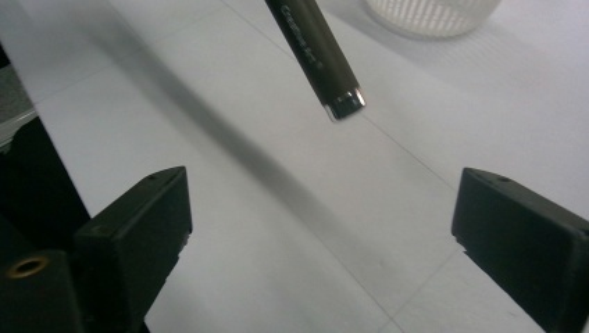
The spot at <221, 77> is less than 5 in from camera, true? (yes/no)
No

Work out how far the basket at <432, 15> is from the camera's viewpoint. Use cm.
25.5 cm.

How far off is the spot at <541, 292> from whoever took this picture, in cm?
6.5 cm, roughly.

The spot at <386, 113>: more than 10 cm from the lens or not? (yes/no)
Yes

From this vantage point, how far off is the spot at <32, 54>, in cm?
Maybe 28.4 cm.

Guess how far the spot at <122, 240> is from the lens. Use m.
That's 0.063 m.

